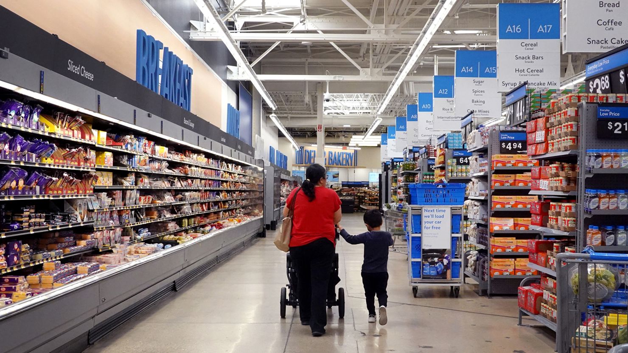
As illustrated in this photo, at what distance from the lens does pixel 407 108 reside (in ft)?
55.3

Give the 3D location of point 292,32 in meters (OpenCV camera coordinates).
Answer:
(-0.67, -4.43, 15.94)

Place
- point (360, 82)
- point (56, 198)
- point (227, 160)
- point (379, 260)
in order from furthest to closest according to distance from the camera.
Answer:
1. point (360, 82)
2. point (227, 160)
3. point (379, 260)
4. point (56, 198)

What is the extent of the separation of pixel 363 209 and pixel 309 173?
3122 cm

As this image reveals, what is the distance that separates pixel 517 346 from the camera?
4.55 metres

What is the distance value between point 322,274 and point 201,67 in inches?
367

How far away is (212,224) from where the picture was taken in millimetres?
10672

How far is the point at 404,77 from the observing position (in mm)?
14164

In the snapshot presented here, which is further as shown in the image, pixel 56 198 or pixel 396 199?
pixel 396 199

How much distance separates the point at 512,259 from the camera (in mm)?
6793

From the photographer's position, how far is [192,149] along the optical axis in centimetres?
961

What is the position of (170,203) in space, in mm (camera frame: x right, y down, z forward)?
(-2178, 407, 7879)

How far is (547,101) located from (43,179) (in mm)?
5362

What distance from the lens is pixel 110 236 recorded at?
18.6ft

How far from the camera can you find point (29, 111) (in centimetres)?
405

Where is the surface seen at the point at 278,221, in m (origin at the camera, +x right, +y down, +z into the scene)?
(-1.51, 1.94, 22.30)

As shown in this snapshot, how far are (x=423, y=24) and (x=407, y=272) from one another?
29.3 feet

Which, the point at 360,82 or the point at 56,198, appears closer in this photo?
the point at 56,198

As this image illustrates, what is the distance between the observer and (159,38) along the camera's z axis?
381 inches

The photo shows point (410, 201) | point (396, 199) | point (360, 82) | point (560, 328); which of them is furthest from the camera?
point (360, 82)

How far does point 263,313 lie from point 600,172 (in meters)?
3.66

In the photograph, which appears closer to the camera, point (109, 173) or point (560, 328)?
point (560, 328)

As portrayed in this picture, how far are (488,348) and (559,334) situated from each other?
1145 millimetres
